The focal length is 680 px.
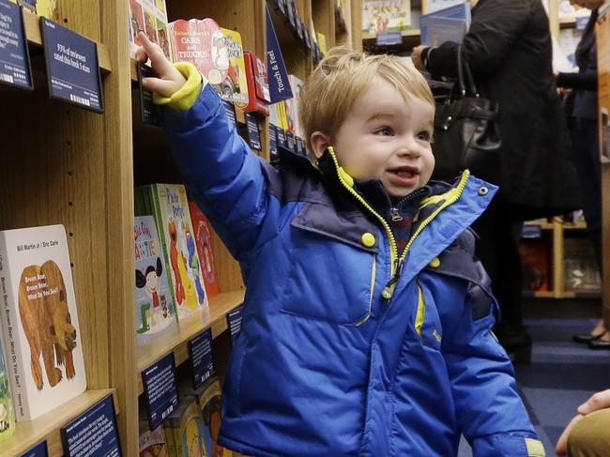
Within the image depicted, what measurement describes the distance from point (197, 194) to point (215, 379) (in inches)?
30.0

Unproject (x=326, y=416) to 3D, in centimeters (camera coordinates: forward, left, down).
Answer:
(105, -3, 29)

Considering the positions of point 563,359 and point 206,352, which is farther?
point 563,359

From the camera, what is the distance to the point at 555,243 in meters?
4.62

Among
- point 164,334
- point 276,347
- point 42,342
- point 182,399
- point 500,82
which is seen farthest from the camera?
point 500,82

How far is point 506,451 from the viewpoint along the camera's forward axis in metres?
1.13

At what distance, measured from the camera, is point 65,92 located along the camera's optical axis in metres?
0.76

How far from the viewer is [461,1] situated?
14.8 feet

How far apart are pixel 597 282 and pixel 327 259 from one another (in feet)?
13.2

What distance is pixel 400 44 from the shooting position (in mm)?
4914

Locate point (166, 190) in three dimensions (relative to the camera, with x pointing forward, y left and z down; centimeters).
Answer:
(149, 30, -8)

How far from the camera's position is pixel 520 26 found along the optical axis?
267 centimetres

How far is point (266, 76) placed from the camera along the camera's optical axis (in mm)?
1648

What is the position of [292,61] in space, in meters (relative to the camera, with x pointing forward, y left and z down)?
(2.75, 0.05, -0.67)

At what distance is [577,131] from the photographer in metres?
3.39

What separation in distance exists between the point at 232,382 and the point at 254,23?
94cm

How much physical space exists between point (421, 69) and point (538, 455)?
2166 millimetres

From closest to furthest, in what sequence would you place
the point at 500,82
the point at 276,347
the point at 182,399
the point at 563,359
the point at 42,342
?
the point at 42,342 → the point at 276,347 → the point at 182,399 → the point at 500,82 → the point at 563,359

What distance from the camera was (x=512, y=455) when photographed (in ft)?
3.69

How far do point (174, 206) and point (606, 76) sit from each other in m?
1.78

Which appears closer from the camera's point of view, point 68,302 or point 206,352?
point 68,302

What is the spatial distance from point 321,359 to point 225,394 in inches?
7.4

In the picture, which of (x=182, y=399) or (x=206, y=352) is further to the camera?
(x=182, y=399)
